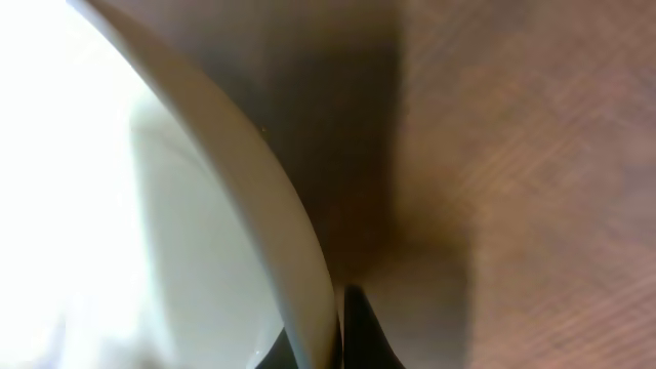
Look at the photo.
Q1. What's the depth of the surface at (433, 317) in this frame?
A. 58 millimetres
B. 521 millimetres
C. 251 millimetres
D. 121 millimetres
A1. D.

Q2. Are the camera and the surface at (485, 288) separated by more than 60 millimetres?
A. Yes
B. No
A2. A.

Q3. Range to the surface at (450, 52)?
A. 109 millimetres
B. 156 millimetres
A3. A.

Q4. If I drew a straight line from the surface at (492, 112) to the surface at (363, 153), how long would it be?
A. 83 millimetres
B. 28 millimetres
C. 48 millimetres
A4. C.

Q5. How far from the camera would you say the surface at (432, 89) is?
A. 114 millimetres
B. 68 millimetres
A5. A.

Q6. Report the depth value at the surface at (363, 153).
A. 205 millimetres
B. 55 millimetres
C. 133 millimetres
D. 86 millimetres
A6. C.

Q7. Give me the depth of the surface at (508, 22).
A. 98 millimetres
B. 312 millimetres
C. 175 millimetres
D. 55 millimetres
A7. A.

